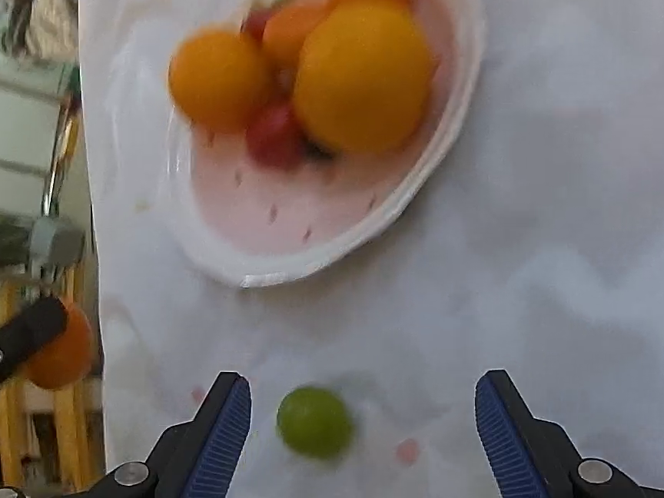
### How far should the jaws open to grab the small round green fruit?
Somewhere near 3 cm.

